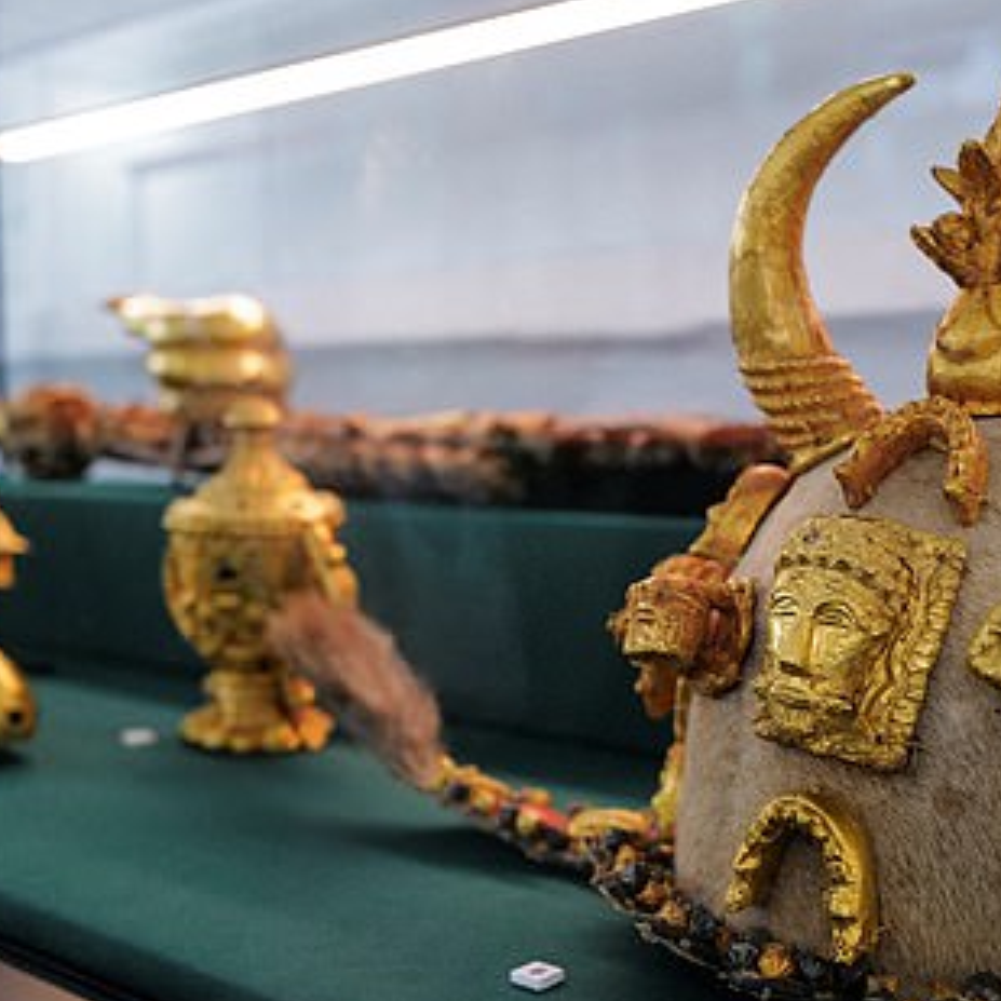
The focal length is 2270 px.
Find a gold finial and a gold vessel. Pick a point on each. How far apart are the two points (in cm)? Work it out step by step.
Gold finial: pixel (999, 264), depth: about 66.4 cm
Gold vessel: pixel (241, 523), depth: about 99.6 cm
Difference in the image plane: about 27.2 cm
Depth difference = 99.6 - 66.4 = 33.2 cm
Distance = sqrt(difference in the image plane^2 + depth difference^2) = sqrt(27.2^2 + 33.2^2) = 42.9 cm
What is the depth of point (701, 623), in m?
0.657
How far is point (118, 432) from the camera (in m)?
1.286
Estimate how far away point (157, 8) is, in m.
1.200
